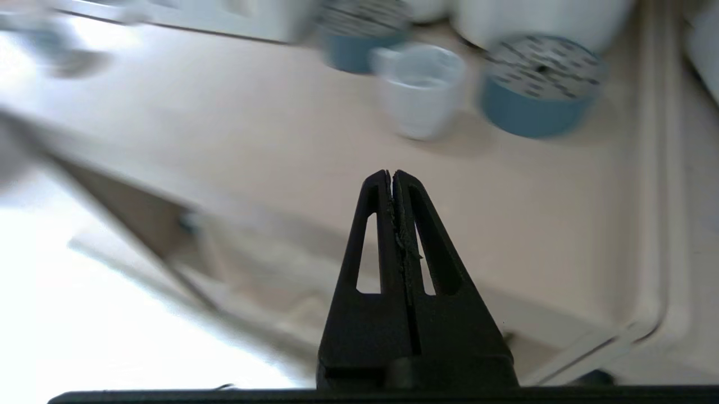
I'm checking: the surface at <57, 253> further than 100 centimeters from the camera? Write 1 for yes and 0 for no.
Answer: 1
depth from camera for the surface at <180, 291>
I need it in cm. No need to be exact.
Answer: 108
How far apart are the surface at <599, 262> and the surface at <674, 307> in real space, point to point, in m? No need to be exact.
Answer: 0.06
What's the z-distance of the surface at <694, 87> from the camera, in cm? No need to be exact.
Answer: 40
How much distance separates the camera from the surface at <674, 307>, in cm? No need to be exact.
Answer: 24
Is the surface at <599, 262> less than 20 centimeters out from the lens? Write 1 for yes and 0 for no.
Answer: 0
